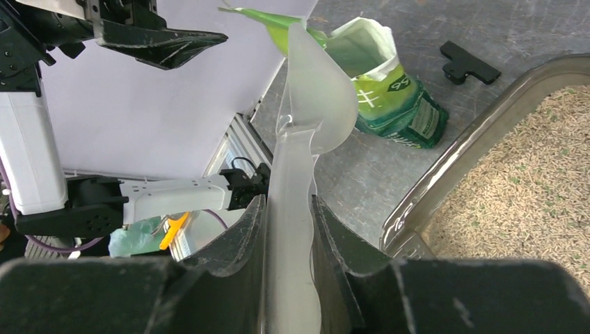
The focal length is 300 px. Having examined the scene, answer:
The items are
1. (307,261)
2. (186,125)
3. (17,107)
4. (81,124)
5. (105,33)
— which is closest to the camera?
(307,261)

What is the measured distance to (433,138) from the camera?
17.82 inches

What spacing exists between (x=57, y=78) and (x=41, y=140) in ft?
1.10

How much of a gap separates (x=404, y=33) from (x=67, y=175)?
85.1 centimetres

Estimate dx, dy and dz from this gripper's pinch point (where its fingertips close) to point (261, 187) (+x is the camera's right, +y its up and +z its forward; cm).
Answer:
(-7.1, -2.8, 54.4)

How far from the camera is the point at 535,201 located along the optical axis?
14.63 inches

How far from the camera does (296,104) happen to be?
0.524ft

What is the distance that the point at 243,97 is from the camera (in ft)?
2.88

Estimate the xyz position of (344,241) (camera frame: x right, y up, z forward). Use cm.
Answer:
(1.5, -2.2, 8.9)

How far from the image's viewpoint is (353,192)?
22.65 inches

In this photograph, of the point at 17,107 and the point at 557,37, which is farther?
the point at 557,37

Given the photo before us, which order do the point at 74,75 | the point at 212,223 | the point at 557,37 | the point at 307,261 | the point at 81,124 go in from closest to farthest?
the point at 307,261 < the point at 557,37 < the point at 74,75 < the point at 81,124 < the point at 212,223

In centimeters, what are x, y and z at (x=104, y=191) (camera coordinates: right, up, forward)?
(-30.9, -3.8, 48.5)

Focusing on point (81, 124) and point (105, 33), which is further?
point (81, 124)

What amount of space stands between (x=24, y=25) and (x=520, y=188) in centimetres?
61.1

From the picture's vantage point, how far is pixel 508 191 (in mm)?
393

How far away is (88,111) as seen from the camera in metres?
0.69

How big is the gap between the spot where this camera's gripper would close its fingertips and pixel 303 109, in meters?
0.05

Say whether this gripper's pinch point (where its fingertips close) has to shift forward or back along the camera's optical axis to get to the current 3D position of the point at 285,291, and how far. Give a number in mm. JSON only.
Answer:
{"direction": "back", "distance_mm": 38}

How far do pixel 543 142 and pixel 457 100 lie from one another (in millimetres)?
128

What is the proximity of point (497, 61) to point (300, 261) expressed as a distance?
464 millimetres

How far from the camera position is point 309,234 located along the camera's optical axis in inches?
4.92

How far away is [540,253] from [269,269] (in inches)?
15.93

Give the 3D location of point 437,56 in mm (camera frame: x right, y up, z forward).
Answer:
(237, 182, 489)

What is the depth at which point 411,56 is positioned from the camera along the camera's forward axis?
0.52 metres

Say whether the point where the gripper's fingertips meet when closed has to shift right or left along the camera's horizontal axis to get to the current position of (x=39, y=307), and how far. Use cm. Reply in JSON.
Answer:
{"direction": "left", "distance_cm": 2.4}
